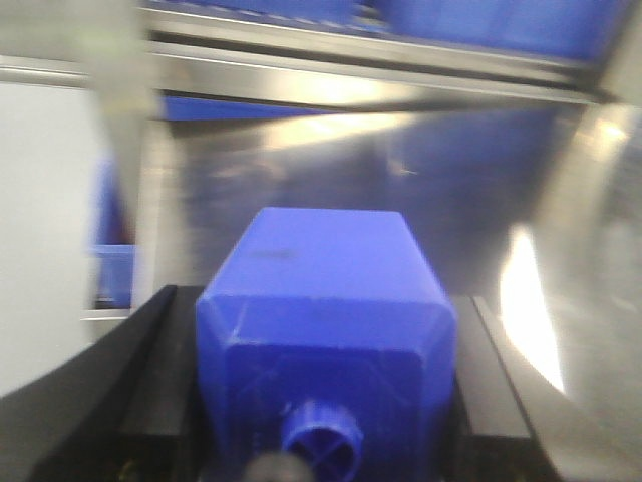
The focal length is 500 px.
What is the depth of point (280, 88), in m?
0.550
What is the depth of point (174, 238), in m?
0.425
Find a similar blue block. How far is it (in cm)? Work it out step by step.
Position in the image: (326, 328)
Edges: (198, 341), (454, 349)
Size in the image = sqrt((454 - 198)^2 + (349 - 341)^2) = 256 px
True size: about 4.1 cm
Depth = focal length * true size / size in the image = 500 * 4.1 / 256 = 8.0 cm
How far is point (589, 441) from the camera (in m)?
0.068
